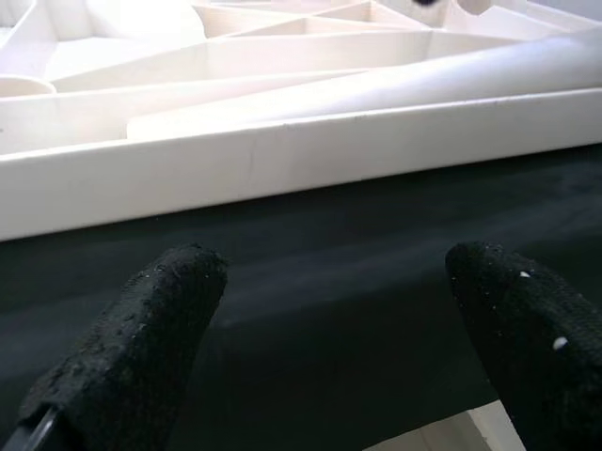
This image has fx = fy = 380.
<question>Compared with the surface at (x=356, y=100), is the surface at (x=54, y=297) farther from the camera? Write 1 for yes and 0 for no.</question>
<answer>0</answer>
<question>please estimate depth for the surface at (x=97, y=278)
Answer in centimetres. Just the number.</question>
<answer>13</answer>
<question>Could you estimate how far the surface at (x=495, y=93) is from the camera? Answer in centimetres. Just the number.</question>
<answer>18</answer>
